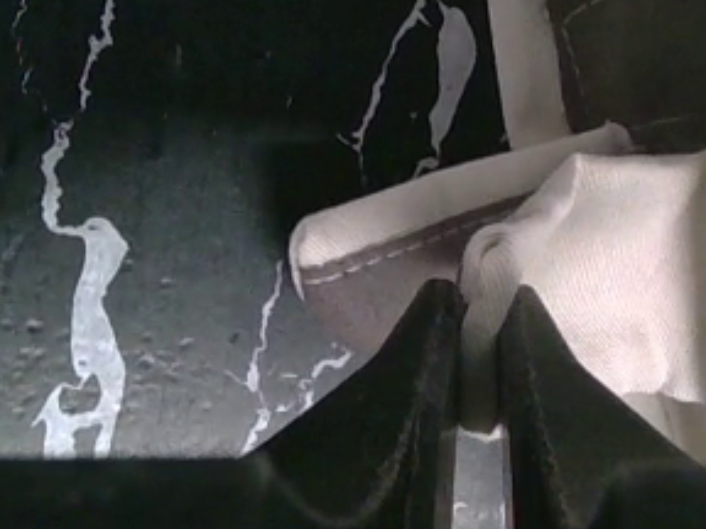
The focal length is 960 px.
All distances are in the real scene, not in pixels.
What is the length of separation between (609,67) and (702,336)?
5.2 centimetres

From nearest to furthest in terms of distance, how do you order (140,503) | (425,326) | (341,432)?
1. (140,503)
2. (341,432)
3. (425,326)

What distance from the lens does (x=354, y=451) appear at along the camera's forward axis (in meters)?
0.08

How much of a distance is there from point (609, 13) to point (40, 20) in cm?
9.7

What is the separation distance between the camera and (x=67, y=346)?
169 millimetres

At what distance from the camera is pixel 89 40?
0.505ft

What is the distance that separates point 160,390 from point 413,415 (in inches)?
3.73

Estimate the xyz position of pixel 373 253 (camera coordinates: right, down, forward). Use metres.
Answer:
(0.004, -0.002, 0.155)

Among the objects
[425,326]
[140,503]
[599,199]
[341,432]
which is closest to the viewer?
[140,503]

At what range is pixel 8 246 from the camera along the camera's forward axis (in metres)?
0.16

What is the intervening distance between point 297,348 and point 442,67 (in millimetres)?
60

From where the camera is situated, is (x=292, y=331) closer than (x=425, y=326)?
No

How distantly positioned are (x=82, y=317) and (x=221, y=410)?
32mm

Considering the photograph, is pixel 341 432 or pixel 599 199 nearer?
pixel 341 432

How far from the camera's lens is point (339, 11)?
6.61 inches

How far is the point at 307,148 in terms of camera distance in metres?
0.17

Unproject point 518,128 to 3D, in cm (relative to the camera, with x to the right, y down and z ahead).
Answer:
(3.2, -2.6, 18.0)

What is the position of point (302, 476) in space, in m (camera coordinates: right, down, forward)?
(-0.004, 0.017, 0.078)

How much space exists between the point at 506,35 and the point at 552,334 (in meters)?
0.08

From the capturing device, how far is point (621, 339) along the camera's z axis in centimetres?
16.0

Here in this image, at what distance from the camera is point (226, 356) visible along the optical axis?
0.18 m

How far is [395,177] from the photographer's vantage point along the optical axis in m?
0.18

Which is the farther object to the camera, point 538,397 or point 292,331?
point 292,331
